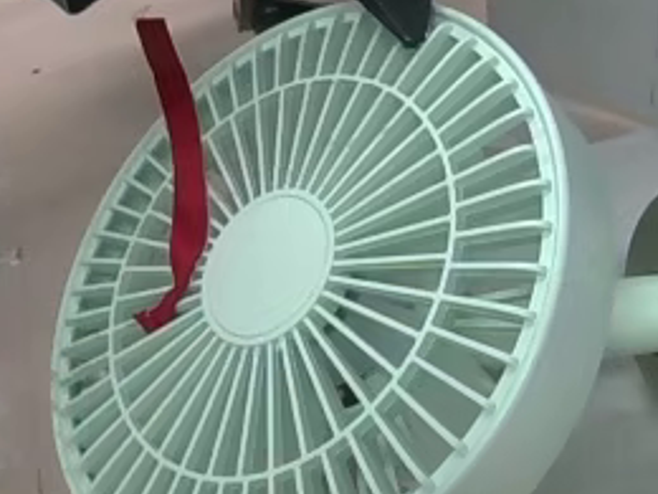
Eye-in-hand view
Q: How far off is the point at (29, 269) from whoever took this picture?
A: Approximately 33.7 centimetres.
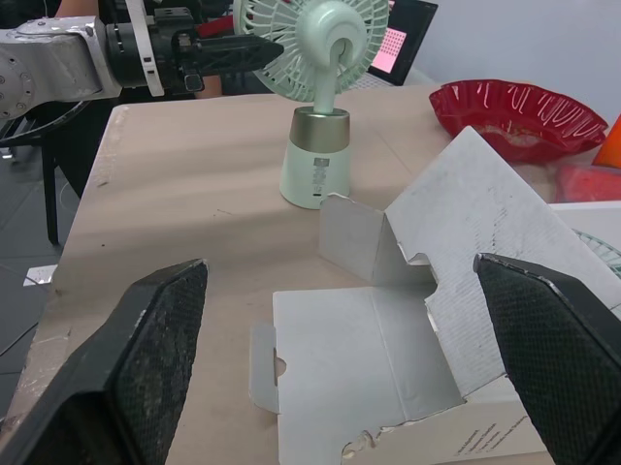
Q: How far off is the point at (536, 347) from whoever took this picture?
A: Approximately 7.5 centimetres.
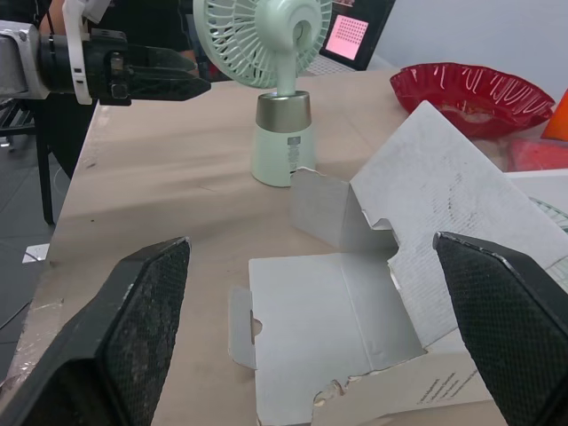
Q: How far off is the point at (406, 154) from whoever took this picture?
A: Approximately 23.4 centimetres.
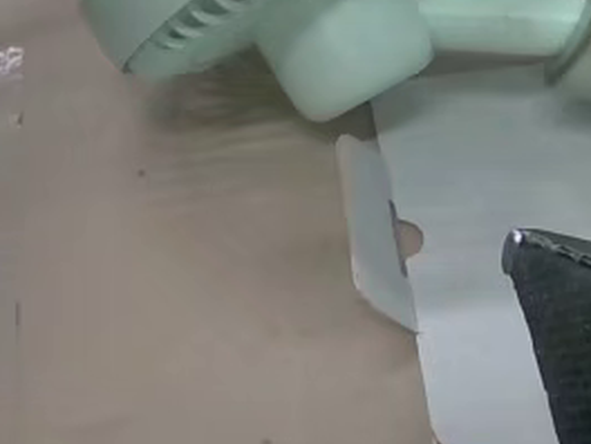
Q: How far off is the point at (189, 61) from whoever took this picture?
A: Approximately 26.2 centimetres.
